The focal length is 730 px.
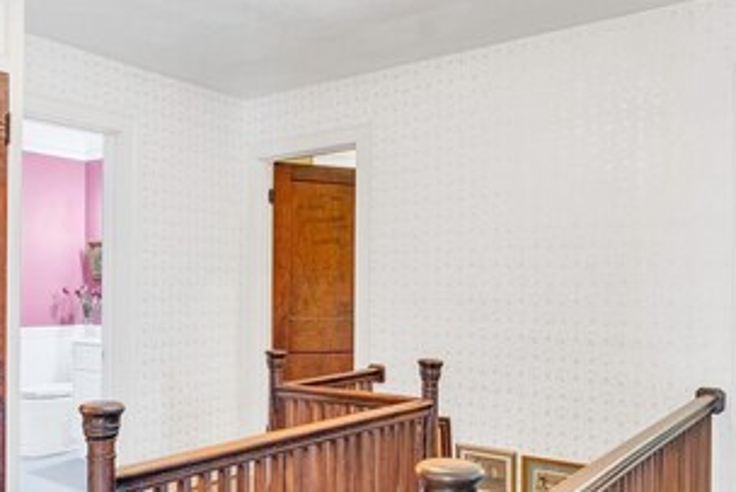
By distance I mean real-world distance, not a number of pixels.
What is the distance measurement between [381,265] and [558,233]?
106 cm

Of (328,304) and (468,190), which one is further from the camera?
(328,304)

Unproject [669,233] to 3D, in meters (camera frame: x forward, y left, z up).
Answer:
(3.59, -1.36, 0.04)

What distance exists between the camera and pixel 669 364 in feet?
11.6

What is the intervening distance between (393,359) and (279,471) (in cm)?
226

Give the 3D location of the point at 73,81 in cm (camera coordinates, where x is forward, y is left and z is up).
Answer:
(391, 162, 90)

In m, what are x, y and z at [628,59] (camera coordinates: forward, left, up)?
(3.76, -1.21, 0.88)

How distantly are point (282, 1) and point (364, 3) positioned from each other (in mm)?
379

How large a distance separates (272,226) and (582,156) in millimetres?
2050

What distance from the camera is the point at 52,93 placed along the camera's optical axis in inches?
149

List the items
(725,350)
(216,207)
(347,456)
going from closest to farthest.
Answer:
1. (347,456)
2. (725,350)
3. (216,207)

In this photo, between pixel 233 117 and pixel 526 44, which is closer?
pixel 526 44

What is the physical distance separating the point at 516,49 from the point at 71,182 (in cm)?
428

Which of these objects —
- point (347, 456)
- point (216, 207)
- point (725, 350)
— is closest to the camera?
point (347, 456)

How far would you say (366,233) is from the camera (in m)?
4.51

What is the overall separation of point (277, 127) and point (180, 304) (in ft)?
4.45

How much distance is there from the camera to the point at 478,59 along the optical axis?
416 cm

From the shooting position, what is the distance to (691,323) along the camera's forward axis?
351 centimetres

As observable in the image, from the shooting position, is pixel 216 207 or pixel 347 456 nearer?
pixel 347 456

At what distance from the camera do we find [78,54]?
12.9 ft

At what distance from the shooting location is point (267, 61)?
4269mm

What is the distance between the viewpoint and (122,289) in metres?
4.12

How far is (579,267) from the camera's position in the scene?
381cm
